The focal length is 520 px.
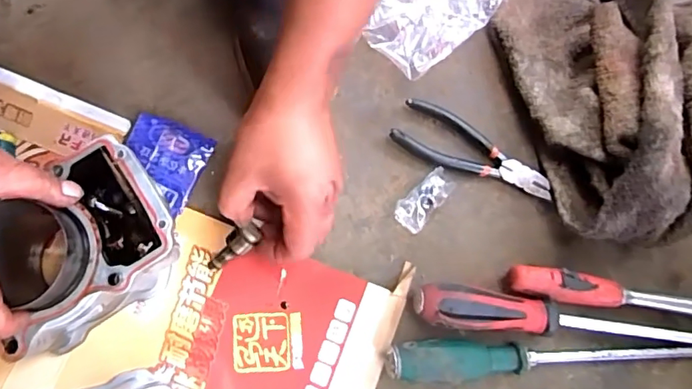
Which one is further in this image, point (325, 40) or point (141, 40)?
point (141, 40)

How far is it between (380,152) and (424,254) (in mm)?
99

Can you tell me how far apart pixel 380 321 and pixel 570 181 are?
214 mm

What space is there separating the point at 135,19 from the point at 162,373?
0.33 m

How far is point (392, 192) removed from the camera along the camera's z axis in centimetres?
47.3

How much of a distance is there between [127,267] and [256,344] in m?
0.13

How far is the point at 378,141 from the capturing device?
0.48 m

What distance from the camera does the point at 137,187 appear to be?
0.37 metres

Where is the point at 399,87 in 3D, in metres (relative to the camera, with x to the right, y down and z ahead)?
(0.049, -0.102, 0.491)

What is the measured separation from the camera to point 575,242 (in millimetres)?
490

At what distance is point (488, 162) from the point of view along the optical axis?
1.584 feet

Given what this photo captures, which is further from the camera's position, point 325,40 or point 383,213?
point 383,213

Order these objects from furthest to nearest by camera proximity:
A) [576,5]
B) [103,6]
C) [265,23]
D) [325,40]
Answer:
[576,5] → [103,6] → [265,23] → [325,40]

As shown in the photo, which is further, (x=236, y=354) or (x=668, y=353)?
(x=668, y=353)

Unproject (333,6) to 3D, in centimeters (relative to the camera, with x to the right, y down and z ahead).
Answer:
(-0.8, -11.9, 31.9)

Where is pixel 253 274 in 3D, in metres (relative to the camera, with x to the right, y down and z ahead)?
(-0.081, 0.068, 0.444)

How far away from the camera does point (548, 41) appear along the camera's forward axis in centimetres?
51.0

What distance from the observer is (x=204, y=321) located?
0.43 meters

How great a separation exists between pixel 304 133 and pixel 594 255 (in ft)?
0.98

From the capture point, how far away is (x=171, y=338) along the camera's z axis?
431 mm

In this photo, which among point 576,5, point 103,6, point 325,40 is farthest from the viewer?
point 576,5

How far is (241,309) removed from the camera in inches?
17.36

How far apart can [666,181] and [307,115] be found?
290 mm
